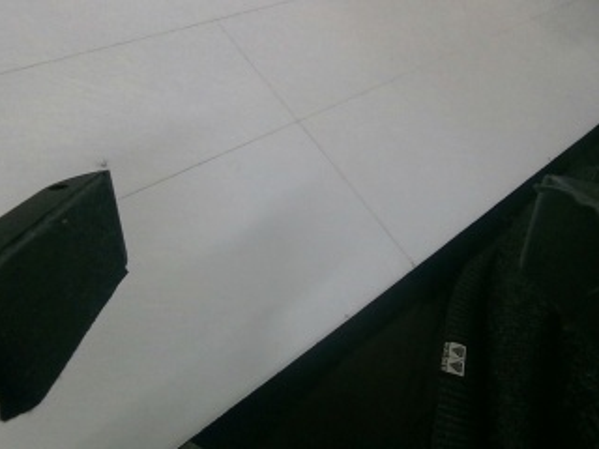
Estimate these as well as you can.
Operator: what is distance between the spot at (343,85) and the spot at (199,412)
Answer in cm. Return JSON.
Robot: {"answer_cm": 20.9}
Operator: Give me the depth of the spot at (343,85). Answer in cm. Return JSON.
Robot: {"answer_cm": 26.6}
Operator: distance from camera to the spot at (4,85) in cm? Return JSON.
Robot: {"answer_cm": 20.1}
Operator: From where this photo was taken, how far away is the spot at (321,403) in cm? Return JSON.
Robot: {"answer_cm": 17.5}
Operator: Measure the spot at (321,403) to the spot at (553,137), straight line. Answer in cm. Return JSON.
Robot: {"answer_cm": 26.1}
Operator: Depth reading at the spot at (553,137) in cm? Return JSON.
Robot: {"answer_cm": 30.1}
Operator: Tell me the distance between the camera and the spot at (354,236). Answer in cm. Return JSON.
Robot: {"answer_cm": 21.6}
